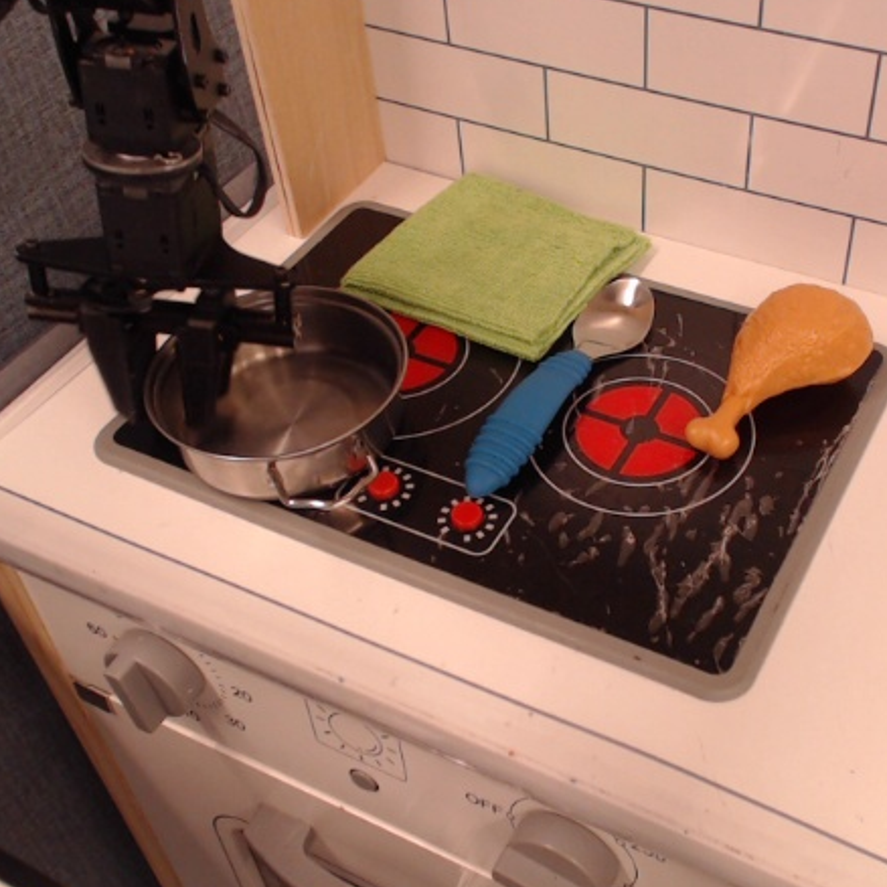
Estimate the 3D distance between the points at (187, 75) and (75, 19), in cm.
4.4
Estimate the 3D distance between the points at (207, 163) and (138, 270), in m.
0.05
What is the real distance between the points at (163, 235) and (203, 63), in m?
0.06
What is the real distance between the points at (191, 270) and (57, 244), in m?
0.05
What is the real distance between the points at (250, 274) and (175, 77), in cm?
7.4
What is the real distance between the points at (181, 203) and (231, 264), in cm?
3.2
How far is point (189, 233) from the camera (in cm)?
45.2
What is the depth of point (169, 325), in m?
0.47
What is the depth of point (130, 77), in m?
0.41
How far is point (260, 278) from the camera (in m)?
0.46
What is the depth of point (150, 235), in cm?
44.2
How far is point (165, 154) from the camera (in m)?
0.43
